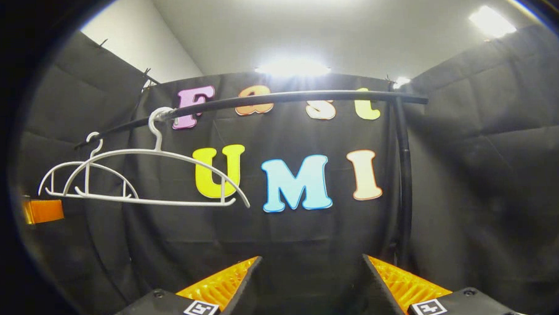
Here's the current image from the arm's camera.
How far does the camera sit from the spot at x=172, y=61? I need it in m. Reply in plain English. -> I'd estimate 1.87 meters.
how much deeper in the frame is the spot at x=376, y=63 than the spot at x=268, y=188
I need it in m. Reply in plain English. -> 1.21 meters.
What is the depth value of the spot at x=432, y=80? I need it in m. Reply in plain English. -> 0.70 meters, roughly.
